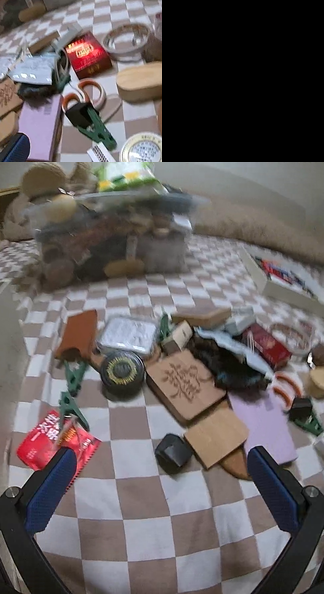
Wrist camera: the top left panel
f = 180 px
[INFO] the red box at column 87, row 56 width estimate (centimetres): 5.6
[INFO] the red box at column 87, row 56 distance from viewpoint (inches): 10.5
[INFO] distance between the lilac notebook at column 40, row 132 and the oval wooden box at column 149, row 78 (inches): 5.9
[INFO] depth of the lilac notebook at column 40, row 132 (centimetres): 20.7
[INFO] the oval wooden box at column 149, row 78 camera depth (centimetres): 20.8
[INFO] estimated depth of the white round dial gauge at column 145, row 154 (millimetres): 162
